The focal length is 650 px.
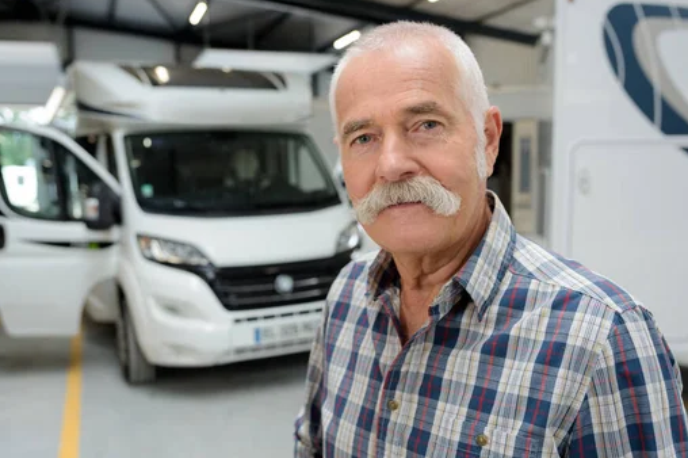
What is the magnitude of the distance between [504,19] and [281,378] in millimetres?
10840

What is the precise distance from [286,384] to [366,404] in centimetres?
411

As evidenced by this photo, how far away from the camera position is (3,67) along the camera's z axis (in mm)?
14414

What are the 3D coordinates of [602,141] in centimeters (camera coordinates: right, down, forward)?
(172, -58, 435)

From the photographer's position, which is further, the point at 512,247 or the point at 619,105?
the point at 619,105

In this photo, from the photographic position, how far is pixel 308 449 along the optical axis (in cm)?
175

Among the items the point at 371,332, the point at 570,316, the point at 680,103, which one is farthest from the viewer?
the point at 680,103

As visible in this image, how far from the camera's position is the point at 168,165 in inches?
212

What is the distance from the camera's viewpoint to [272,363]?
6.03m

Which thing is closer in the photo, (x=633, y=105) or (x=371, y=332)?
(x=371, y=332)

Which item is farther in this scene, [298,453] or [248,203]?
[248,203]

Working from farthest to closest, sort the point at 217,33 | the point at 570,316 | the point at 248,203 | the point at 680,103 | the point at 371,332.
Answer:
the point at 217,33
the point at 248,203
the point at 680,103
the point at 371,332
the point at 570,316

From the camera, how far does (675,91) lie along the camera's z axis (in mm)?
4257

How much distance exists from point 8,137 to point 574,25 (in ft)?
14.9

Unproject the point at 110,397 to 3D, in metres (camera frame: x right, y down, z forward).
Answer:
(-1.85, 1.34, 5.14)

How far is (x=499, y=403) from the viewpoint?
1.20 m

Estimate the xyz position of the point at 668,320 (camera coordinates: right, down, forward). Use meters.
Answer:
(2.13, 0.60, 4.28)

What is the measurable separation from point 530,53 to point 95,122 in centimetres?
1138

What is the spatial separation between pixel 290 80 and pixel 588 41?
2670 mm

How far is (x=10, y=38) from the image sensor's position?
59.4 ft

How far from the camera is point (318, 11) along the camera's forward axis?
511 inches

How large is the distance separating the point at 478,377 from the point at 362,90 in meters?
0.62

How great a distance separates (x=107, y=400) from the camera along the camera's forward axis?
5074 mm
